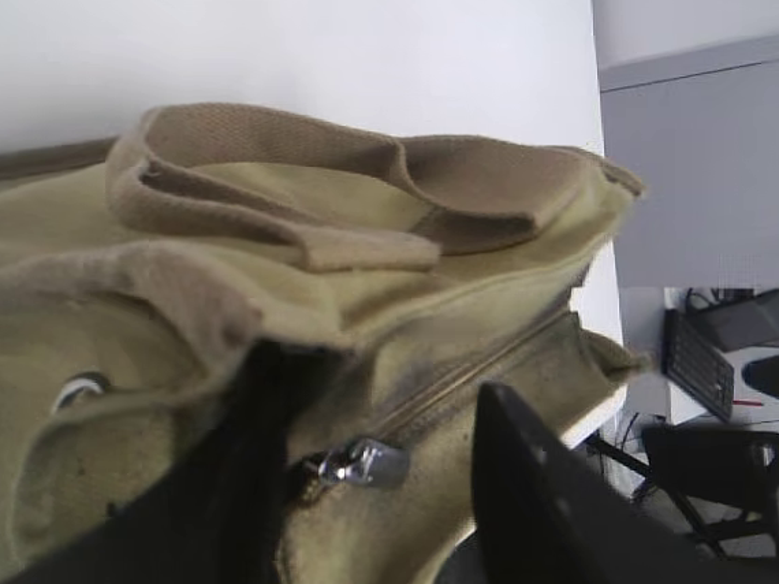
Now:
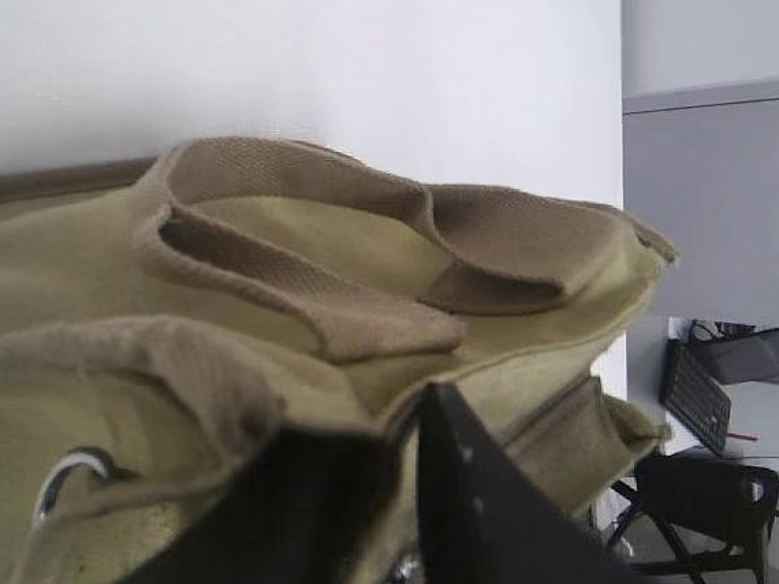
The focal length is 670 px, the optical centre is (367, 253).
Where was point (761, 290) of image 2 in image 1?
[753, 253]
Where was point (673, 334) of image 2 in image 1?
[669, 304]
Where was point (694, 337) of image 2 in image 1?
[692, 306]
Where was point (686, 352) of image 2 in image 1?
[685, 322]
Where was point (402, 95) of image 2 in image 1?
[377, 72]
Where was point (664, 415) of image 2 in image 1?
[668, 384]
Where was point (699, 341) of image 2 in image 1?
[696, 310]
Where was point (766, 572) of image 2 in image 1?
out of view
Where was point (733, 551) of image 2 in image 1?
[749, 518]
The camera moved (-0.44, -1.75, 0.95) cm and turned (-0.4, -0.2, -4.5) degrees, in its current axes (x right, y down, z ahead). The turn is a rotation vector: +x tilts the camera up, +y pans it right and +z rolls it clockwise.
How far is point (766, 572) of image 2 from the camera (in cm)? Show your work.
In image 1: out of view, so can't triangulate
Depth by eye ~ 139.4 cm
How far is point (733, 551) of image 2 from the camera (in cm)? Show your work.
In image 1: (749, 518)
Lens distortion: small
Corrected for the turn = (749, 518) rotated by (0.4, 0.2, 4.5) degrees = (729, 542)
Disparity in y = 542 - 551 = -9 px, too small to triangulate
Depth by eye ~ 145.1 cm
